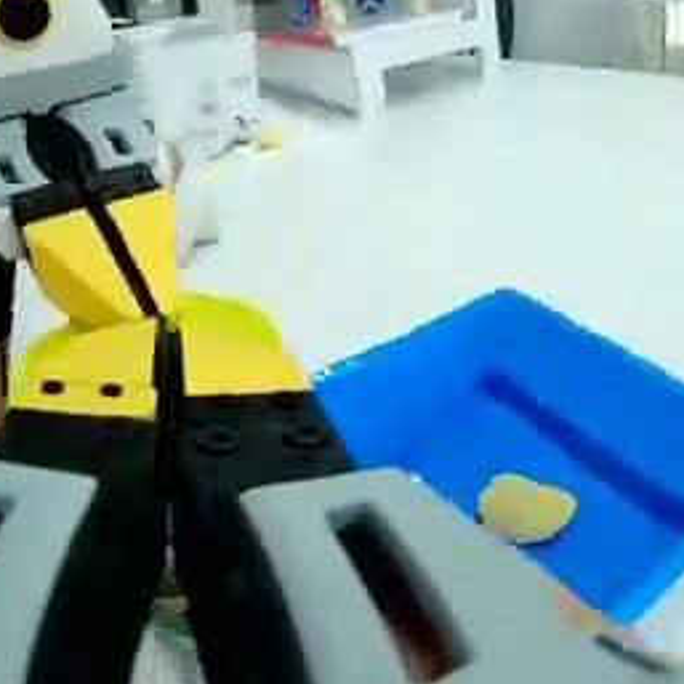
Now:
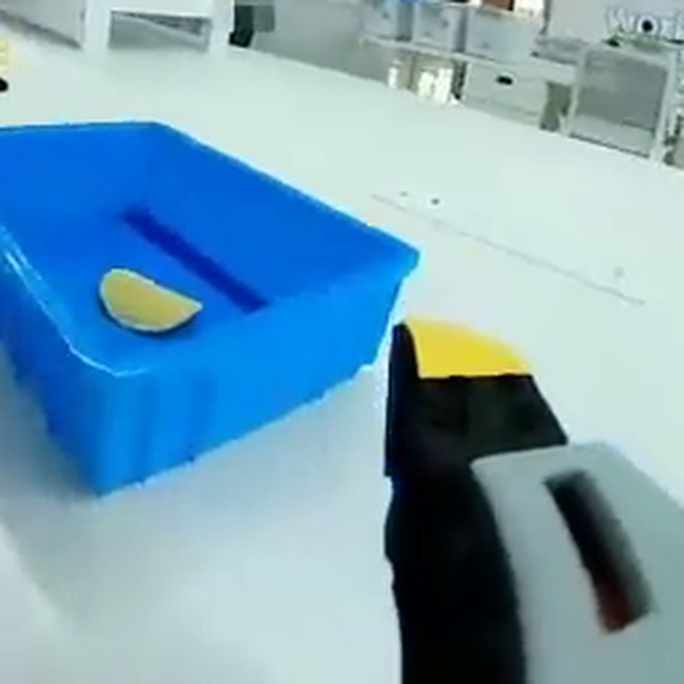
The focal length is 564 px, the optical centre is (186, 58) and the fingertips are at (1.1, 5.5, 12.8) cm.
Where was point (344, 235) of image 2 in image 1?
out of view
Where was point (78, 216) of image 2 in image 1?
[441, 405]
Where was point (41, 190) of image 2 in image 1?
[402, 396]
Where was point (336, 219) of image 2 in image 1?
out of view
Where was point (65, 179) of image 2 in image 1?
[424, 378]
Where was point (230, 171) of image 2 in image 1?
[583, 343]
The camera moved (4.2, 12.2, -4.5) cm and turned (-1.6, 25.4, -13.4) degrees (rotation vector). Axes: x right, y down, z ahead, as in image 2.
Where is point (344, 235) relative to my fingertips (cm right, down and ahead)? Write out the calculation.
Match in image 1: out of view, so can't triangulate
Depth by eye ≈ 26.1 cm
Right of the camera ≈ 7.8 cm
Down from the camera ≈ 8.8 cm
Offset = (right, down, depth) - fingertips = (7.8, 8.8, 26.1) - (1.1, 5.5, 12.8) = (6.7, 3.3, 13.3) cm
Between the fingers? no
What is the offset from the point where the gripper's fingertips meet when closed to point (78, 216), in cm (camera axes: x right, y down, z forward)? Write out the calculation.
Match in image 1: (441, 405)
Lens distortion: too large to triangulate
Depth by eye ≈ 37.3 cm
Right of the camera ≈ -7.5 cm
Down from the camera ≈ 11.0 cm
Offset = (right, down, depth) - fingertips = (-7.5, 11.0, 37.3) - (1.1, 5.5, 12.8) = (-8.6, 5.5, 24.5) cm
Between the fingers? no
